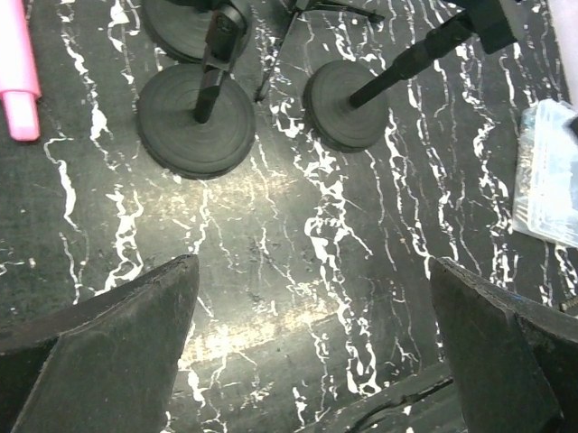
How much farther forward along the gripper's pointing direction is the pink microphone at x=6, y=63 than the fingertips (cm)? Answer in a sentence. The along-axis distance from the fingertips to the pink microphone at x=6, y=63 works out to 21.0 cm.
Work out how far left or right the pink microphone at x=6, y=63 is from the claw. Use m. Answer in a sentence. The off-center distance of the pink microphone at x=6, y=63 from the gripper centerline is 0.246 m left.
